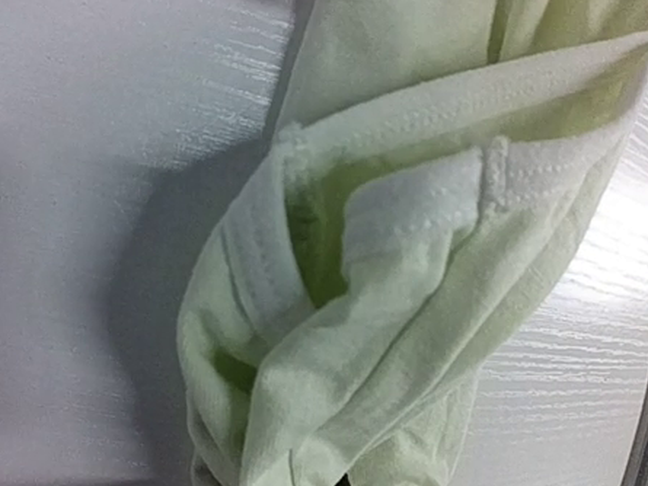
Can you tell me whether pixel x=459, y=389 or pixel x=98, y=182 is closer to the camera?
When pixel x=459, y=389 and pixel x=98, y=182 are compared by distance to the camera, the closer is pixel x=98, y=182.
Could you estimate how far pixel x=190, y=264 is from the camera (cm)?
The distance from the camera to pixel x=190, y=264 is 8.9 centimetres.
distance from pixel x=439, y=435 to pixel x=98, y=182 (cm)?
As the crow flies, pixel x=439, y=435 to pixel x=98, y=182 is 9.3 centimetres.
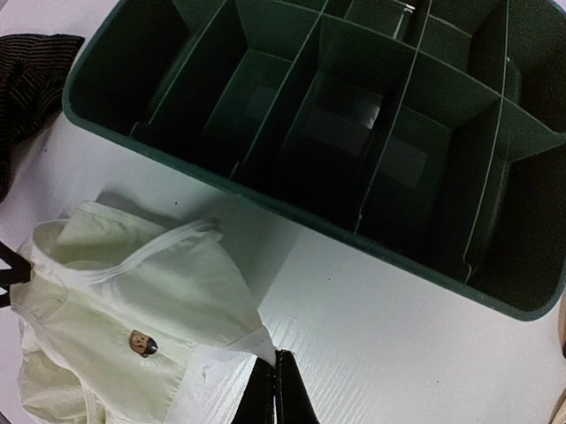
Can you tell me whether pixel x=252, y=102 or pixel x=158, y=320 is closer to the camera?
When pixel x=252, y=102 and pixel x=158, y=320 are compared by distance to the camera, the closer is pixel x=158, y=320.
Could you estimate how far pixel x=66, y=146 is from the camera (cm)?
The distance from the camera to pixel x=66, y=146 is 23.1 centimetres.
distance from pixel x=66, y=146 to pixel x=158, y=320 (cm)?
As the crow flies, pixel x=66, y=146 to pixel x=158, y=320 is 18.4 centimetres.
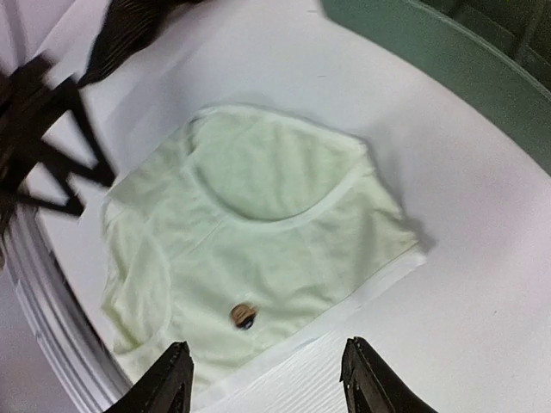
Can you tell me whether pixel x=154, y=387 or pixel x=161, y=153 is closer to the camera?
When pixel x=154, y=387 and pixel x=161, y=153 are compared by distance to the camera, the closer is pixel x=154, y=387.
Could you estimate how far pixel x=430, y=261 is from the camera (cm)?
The distance from the camera to pixel x=430, y=261 is 19.5 centimetres.
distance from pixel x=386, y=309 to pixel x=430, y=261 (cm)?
As the crow flies, pixel x=386, y=309 to pixel x=430, y=261 is 4.9 centimetres.
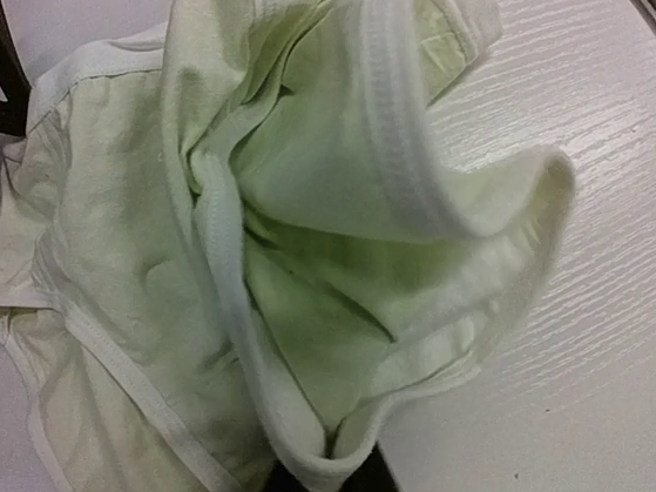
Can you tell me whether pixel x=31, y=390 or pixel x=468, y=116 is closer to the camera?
When pixel x=31, y=390 and pixel x=468, y=116 are compared by distance to the camera, the closer is pixel x=468, y=116.
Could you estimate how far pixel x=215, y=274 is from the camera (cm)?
The distance from the camera to pixel x=215, y=274 is 9.0 centimetres.
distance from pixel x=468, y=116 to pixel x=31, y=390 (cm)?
As the crow flies, pixel x=468, y=116 to pixel x=31, y=390 is 19.0 centimetres.
